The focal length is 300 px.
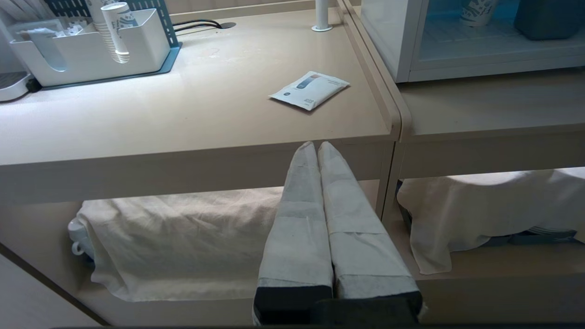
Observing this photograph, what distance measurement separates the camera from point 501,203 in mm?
752

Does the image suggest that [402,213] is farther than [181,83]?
Yes

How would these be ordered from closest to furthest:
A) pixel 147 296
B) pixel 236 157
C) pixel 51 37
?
1. pixel 236 157
2. pixel 51 37
3. pixel 147 296

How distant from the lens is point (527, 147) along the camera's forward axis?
1.599 feet

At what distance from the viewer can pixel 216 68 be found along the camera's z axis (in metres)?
0.715

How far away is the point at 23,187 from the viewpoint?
54.6 centimetres

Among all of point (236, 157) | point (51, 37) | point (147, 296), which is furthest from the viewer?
point (147, 296)

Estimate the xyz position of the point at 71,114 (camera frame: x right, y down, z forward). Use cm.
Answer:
(-44.2, -9.9, 61.2)

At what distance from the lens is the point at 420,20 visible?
48.5 centimetres

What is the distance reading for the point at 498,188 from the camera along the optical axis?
72.6cm

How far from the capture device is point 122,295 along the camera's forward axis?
33.64 inches

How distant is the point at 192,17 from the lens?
39.52 inches

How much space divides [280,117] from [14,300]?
0.856 meters

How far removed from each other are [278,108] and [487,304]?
34.31 inches

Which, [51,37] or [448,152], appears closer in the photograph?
[448,152]

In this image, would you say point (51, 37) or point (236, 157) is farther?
point (51, 37)

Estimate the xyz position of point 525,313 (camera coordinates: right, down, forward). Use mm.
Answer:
(725, 466, 946)

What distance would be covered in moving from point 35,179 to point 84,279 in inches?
19.59

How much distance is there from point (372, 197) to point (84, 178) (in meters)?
0.524

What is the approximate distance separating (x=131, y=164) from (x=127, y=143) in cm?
4.1

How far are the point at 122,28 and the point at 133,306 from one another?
742 millimetres

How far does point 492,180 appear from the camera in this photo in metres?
0.722

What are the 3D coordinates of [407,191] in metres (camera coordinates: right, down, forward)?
(0.325, 0.076, 0.867)
